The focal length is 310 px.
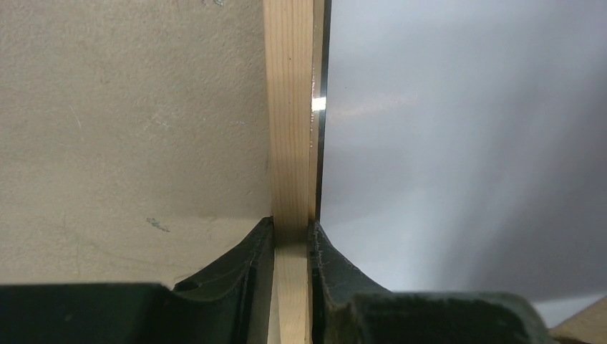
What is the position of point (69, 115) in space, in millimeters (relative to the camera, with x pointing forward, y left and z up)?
(119, 93, 23)

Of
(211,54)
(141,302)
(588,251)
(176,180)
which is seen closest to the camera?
(141,302)

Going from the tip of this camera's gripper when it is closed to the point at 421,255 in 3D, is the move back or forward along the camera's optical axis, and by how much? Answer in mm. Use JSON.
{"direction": "forward", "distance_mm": 32}

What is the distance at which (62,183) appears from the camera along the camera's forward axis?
13.5cm

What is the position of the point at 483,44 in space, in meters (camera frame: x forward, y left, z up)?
(0.116, -0.067, 0.049)

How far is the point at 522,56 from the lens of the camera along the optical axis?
0.120 m

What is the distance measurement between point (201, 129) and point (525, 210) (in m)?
0.173

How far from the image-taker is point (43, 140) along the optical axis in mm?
123

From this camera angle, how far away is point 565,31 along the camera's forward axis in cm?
11.5

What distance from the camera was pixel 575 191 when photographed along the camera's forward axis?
6.39 inches

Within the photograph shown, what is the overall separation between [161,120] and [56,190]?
2.50 inches

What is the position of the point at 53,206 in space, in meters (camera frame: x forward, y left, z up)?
(0.141, 0.119, -0.015)

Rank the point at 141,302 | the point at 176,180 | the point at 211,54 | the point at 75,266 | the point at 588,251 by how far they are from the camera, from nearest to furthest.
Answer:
1. the point at 141,302
2. the point at 211,54
3. the point at 176,180
4. the point at 75,266
5. the point at 588,251

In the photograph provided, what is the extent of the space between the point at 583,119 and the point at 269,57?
0.143 meters

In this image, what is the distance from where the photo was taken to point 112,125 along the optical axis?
0.122 m

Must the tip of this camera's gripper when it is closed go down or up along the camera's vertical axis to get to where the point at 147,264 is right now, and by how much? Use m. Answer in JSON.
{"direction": "down", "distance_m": 0.025}

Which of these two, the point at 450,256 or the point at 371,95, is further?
the point at 450,256

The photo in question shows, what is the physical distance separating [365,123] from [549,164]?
9.9 cm

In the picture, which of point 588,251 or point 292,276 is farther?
point 588,251

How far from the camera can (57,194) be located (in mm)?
138

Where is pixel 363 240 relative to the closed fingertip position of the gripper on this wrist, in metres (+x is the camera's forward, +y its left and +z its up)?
(0.021, -0.038, -0.012)

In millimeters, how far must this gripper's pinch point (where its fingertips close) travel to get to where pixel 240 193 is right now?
29

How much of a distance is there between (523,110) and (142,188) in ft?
0.569

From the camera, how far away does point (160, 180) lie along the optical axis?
13.9 centimetres

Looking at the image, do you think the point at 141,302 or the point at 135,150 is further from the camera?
the point at 135,150

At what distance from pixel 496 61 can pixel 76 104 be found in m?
0.164

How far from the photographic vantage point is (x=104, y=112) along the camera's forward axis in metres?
0.119
